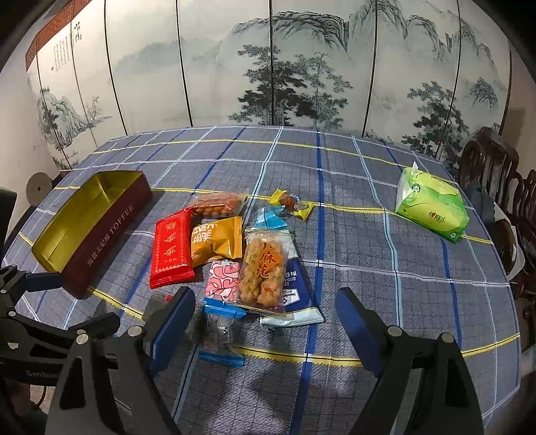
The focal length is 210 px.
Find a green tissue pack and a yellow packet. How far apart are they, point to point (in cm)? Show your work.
Green tissue pack: at (428, 201), depth ≈ 24.2 cm
Yellow packet: at (214, 240), depth ≈ 22.6 cm
Difference in the image plane ≈ 31.7 cm
Depth difference = 24.2 − 22.6 = 1.6 cm
Distance = √(difference in the image plane² + depth difference²) = √(31.7² + 1.6²) = 31.7 cm
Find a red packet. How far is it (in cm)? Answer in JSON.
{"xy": [172, 257], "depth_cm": 22.5}
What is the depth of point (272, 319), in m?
0.176
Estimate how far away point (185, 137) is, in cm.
53.1
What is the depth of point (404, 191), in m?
0.269
